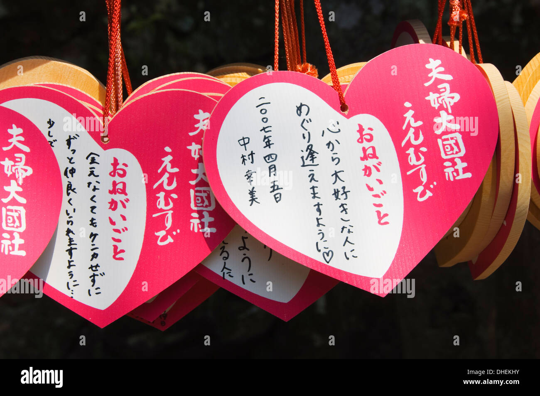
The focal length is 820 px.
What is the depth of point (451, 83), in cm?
30.0
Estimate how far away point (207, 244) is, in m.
0.302
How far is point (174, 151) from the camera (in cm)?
30.2
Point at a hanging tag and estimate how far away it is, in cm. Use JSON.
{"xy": [354, 161], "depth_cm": 29.7}
